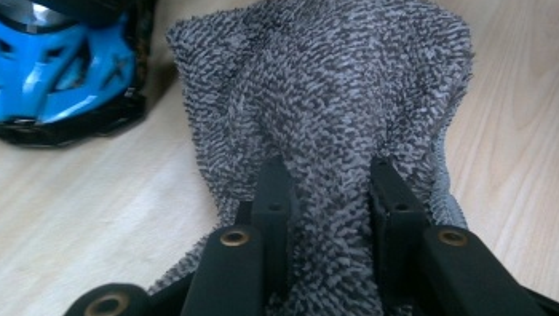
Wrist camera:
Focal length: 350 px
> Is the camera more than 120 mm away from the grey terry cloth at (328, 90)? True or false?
false
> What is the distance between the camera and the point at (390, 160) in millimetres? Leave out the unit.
91
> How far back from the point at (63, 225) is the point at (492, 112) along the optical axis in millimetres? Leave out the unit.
58
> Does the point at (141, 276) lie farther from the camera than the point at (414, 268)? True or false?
true
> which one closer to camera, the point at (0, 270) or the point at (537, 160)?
point at (0, 270)
